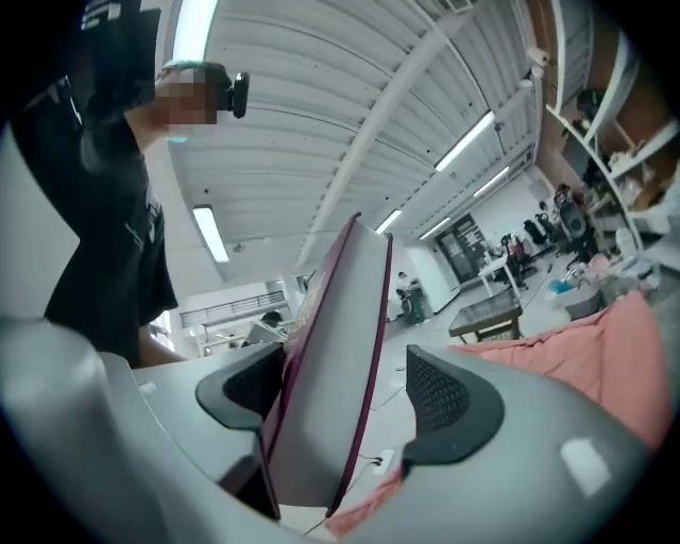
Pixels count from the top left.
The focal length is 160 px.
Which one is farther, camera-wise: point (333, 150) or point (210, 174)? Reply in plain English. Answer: Looks like point (333, 150).
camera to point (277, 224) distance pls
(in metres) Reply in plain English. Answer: Close to 2.53 m.
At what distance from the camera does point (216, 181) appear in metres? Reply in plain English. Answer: 1.36 m, roughly.
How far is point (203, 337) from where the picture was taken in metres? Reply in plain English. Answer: Around 2.47 m.
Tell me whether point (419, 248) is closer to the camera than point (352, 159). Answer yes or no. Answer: No
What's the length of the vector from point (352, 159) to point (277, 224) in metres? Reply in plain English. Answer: Roughly 1.57 m in a straight line.
